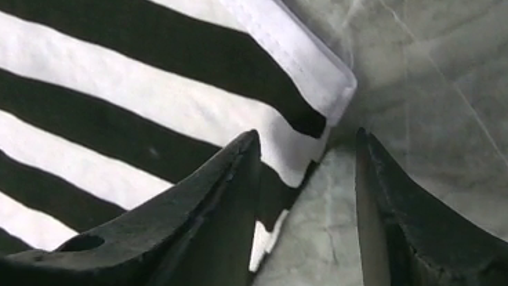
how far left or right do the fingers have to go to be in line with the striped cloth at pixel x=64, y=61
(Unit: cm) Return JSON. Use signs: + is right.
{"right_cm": -8.0}
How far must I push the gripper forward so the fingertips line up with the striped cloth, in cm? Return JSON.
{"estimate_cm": 3.5}
